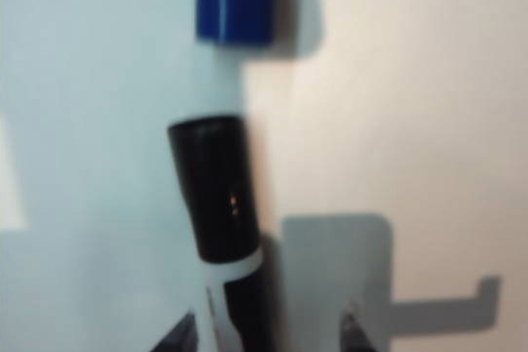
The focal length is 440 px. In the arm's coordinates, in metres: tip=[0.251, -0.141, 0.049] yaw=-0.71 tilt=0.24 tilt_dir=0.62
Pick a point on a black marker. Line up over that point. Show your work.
Black marker: at (210, 152)
Spot straight below the gripper: (271, 288)
Offset right in the image ≈ -0.013 m
Offset up in the image ≈ 0.036 m
Image right, in the arm's axes = (cos(yaw), sin(yaw)) = (cos(-0.71), sin(-0.71)) = (0.758, -0.652)
Image up, in the arm's axes = (-sin(yaw), cos(yaw)) = (0.652, 0.758)
Move = offset right * image right + offset up * image up = -0.013 * (0.758, -0.652) + 0.036 * (0.652, 0.758) = (0.014, 0.036) m
New position = tip + move = (0.251, -0.141) + (0.014, 0.036) = (0.265, -0.105) m
Length of the move = sqrt(0.014^2 + 0.036^2) = 0.039 m
Lined up before moving (within 0.02 m)? 0.039 >= 0.02, so no
